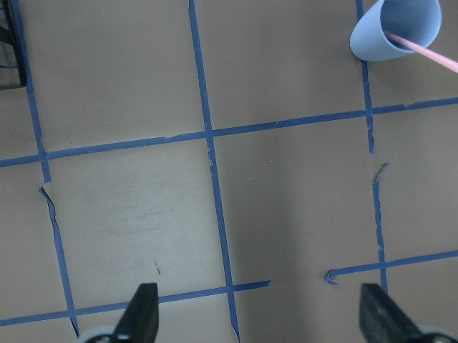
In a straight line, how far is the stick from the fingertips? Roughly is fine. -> around 357 mm
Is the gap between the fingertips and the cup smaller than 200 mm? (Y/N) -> N
